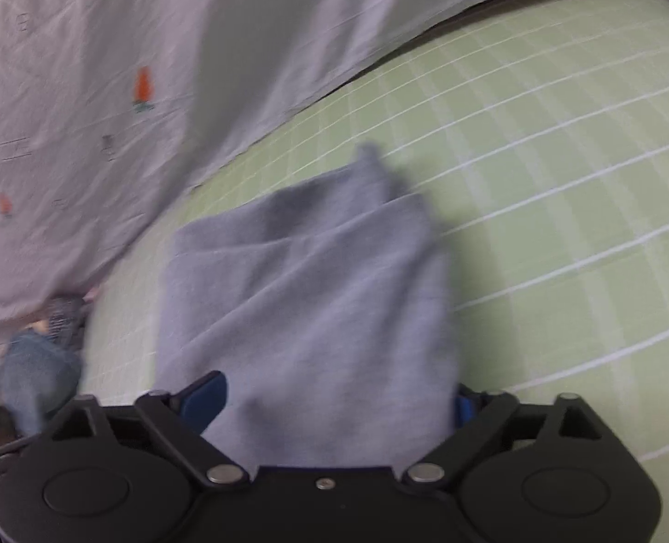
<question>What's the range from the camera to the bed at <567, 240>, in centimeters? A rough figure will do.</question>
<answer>around 11 centimeters</answer>
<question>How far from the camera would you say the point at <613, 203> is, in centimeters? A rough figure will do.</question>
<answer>around 11 centimeters</answer>
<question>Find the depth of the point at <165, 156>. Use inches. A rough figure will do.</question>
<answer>around 18 inches</answer>
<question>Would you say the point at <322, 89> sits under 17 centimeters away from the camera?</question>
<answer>nope</answer>
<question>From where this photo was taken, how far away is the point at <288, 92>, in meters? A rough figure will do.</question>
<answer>around 0.37 meters</answer>
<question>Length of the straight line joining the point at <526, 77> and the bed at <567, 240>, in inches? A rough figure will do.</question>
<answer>around 5 inches</answer>
